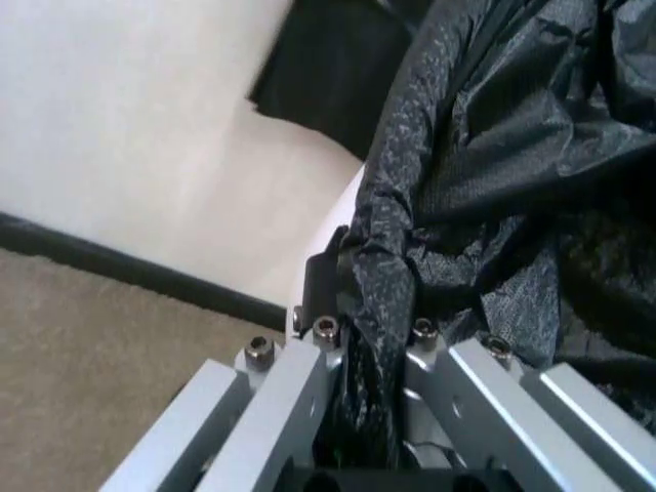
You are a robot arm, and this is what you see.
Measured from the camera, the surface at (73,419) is 41.5 cm away.
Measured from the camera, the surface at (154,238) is 48.5 cm away.
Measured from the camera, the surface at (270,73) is 29.6 cm away.
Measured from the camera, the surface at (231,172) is 43.1 cm away.
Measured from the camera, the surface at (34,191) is 40.8 cm away.
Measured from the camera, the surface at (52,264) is 47.3 cm away.
